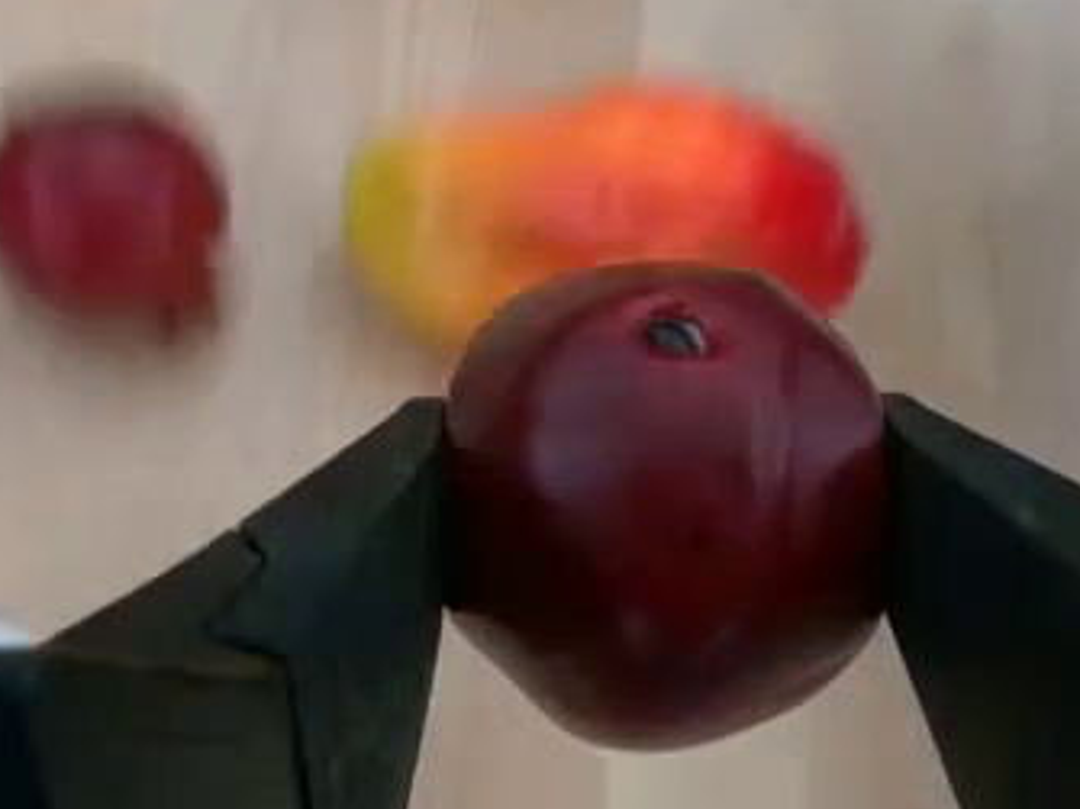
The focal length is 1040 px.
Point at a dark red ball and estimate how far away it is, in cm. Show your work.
Location: (665, 494)
Edges: (665, 265), (665, 749)
Size in pixels = 749 - 265 = 484 px
Real size ≈ 4.6 cm
Distance from the camera = focal length · real size / size in pixels = 1040 · 4.6 / 484 = 9.9 cm
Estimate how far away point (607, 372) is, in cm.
9.6
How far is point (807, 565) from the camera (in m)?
0.092
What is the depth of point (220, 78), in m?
0.261
